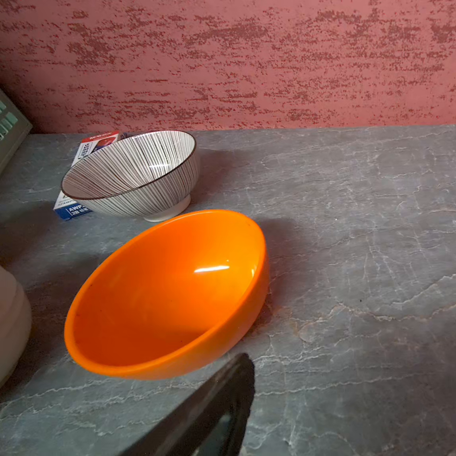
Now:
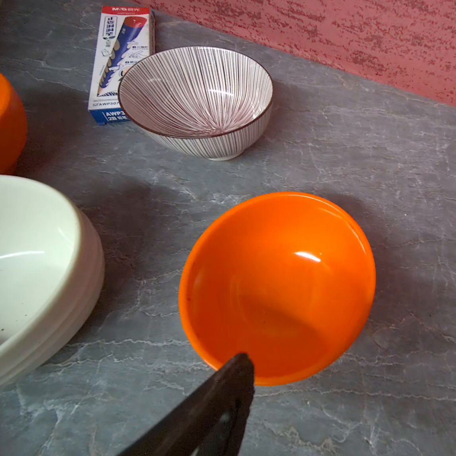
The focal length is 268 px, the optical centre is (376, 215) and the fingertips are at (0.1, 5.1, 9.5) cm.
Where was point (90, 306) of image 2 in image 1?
[8, 366]
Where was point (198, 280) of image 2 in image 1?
[91, 315]
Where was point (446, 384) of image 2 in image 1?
[379, 364]
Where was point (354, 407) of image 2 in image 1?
[273, 408]
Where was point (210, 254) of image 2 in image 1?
[104, 289]
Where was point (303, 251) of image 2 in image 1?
[208, 265]
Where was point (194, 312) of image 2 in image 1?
[86, 344]
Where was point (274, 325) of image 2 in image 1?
[178, 338]
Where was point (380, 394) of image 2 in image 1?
[303, 389]
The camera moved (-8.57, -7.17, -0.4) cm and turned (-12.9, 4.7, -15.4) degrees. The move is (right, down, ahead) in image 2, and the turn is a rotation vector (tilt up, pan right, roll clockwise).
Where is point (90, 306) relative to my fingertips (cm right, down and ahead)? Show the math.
Same point in image 1: (8, 366)
Lens distortion: small
With the camera's turn undone = (8, 366) rotated by (12.9, -4.7, 15.4) degrees = (-59, 201)
Parallax in x = -59 - 90 = -149 px
Pixels from centre = -59 - 376 = -435 px
Depth = (focal length * move right - pixels from centre * move ahead) / parallax = (268 * (-8.57) - (-435) * (-0.4)) / (-149) = (-2296.76 - 174) / (-149) = -2470.76 / (-149) = 16.6 cm
Right of the camera: about -17.8 cm
Down from the camera: about 5.3 cm
Offset = (right, down, depth) - fingertips = (-17.8, 5.3, 16.6) - (0.1, 5.1, 9.5) = (-17.9, 0.2, 7.1) cm
Would the fingertips close on that exact spot? no
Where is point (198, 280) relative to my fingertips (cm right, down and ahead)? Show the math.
Same point in image 1: (91, 315)
Lens distortion: small
With the camera's turn undone = (91, 315) rotated by (12.9, -4.7, 15.4) degrees = (39, 172)
Parallax in x = 39 - 198 = -159 px
Pixels from centre = 39 - 376 = -337 px
Depth = (focal length * move right - pixels from centre * move ahead) / parallax = (268 * (-8.57) - (-337) * (-0.4)) / (-159) = (-2296.76 - 134.8) / (-159) = -2431.56 / (-159) = 15.3 cm
Right of the camera: about -10.2 cm
Down from the camera: about 3.4 cm
Offset = (right, down, depth) - fingertips = (-10.2, 3.4, 15.3) - (0.1, 5.1, 9.5) = (-10.3, -1.7, 5.8) cm
Would the fingertips close on that exact spot? no
